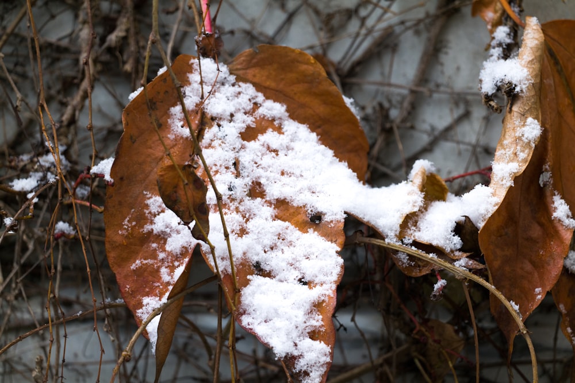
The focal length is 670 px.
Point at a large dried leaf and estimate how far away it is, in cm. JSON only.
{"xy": [145, 211], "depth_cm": 21.8}
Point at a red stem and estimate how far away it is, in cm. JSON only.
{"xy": [470, 173], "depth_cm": 24.9}
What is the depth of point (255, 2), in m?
0.308
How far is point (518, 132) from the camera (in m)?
0.219
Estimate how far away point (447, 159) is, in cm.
30.0
